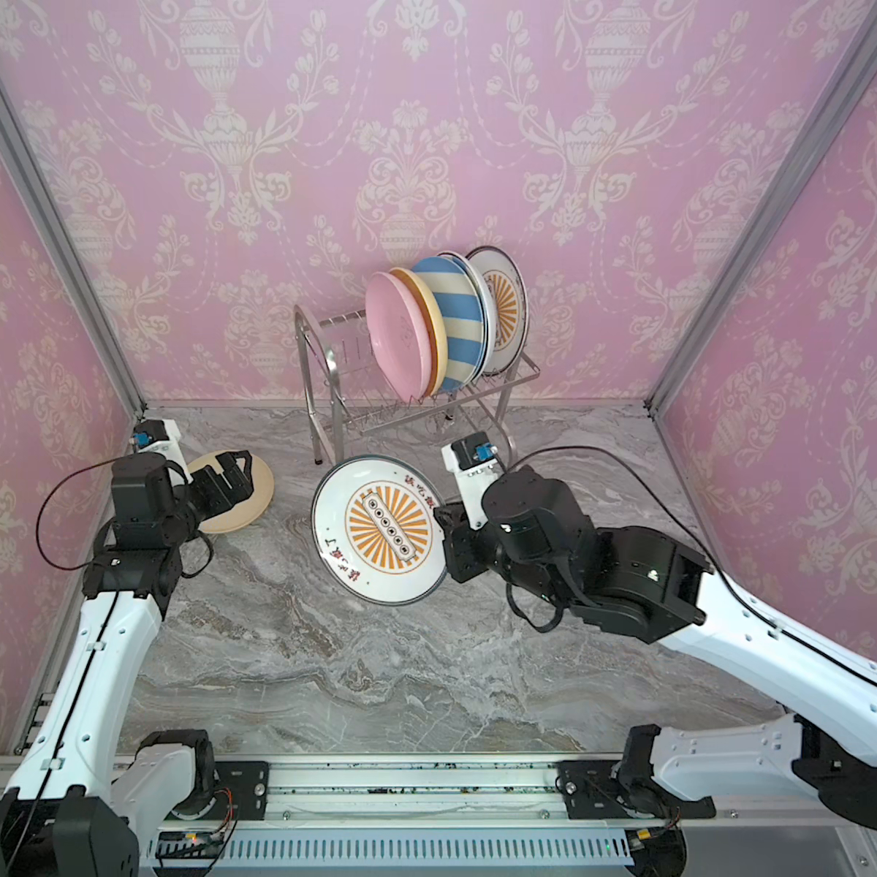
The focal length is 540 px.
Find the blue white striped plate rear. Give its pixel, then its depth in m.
(460, 304), 0.793 m
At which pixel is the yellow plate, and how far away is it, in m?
(438, 330), 0.733 m
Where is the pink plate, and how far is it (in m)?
(391, 327), 0.875 m
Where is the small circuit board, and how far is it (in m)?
(185, 845), 0.747 m
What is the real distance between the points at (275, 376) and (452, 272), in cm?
55.4
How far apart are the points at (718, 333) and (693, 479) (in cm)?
30.1
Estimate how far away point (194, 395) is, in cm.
127.6
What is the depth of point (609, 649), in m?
0.881
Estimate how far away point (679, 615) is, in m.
0.405
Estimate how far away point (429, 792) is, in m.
0.768
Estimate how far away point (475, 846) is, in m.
0.717
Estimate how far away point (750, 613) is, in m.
0.416
